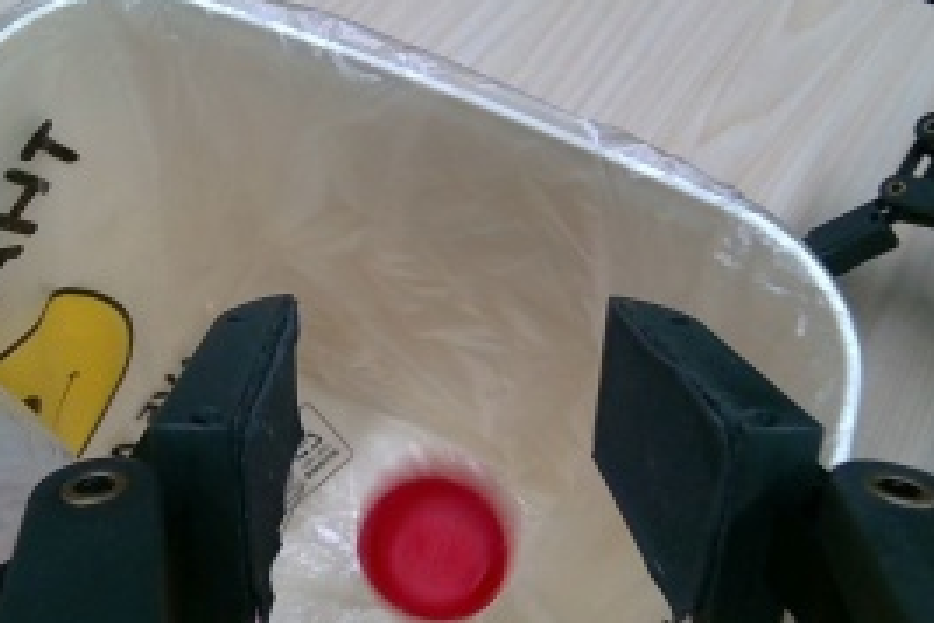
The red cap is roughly 4.6 centimeters across.
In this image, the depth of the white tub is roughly 11.6 centimeters.
